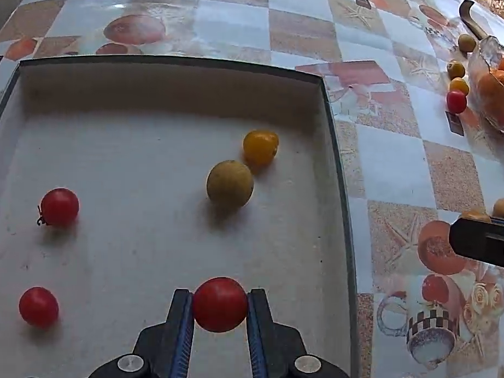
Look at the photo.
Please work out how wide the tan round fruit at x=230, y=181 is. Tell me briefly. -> About 2.6 cm across.
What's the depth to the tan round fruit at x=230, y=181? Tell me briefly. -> About 17.8 cm from the camera.
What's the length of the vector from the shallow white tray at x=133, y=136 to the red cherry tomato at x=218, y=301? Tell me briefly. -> approx 13.6 cm
